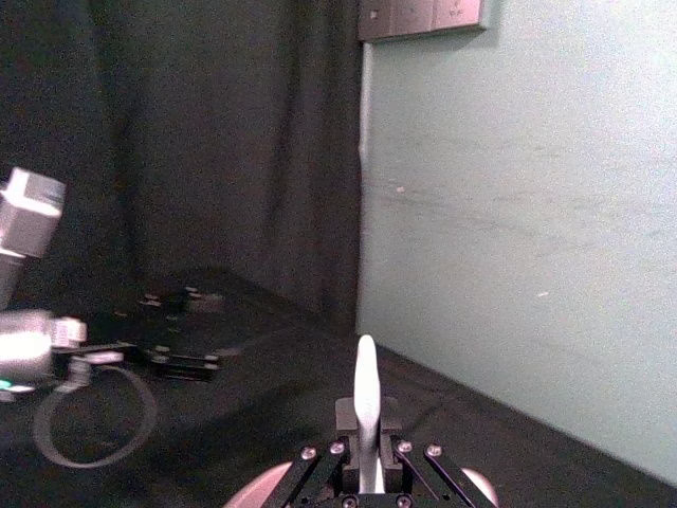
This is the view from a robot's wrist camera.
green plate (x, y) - not in frame
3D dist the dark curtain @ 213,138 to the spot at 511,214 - 23 inches
